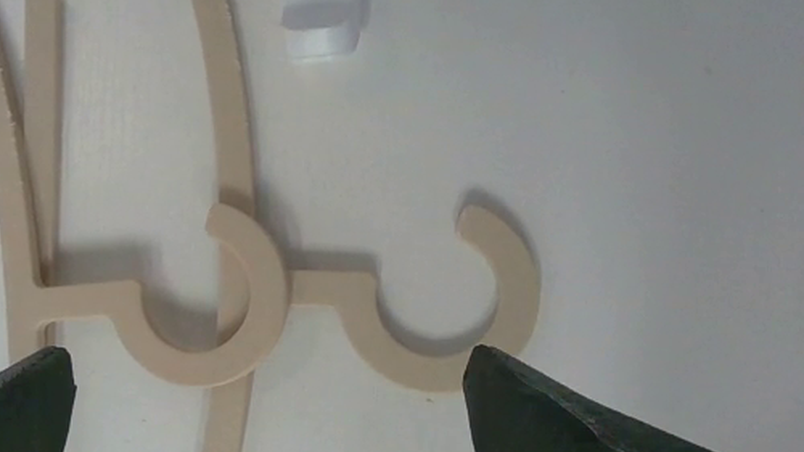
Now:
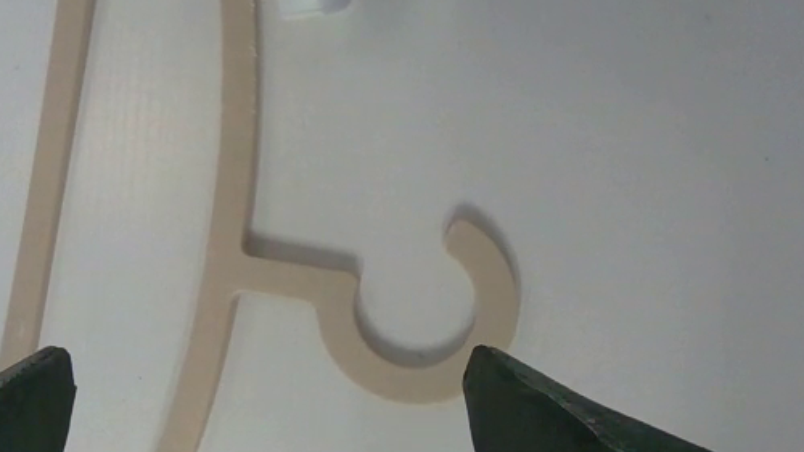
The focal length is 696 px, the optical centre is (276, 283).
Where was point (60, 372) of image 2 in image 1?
on the gripper
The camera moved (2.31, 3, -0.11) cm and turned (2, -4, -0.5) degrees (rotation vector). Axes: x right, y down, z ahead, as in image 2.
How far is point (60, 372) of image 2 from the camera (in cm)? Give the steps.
Same point in image 1: it moves with the camera, so can't triangulate
Depth by eye ≈ 14.0 cm
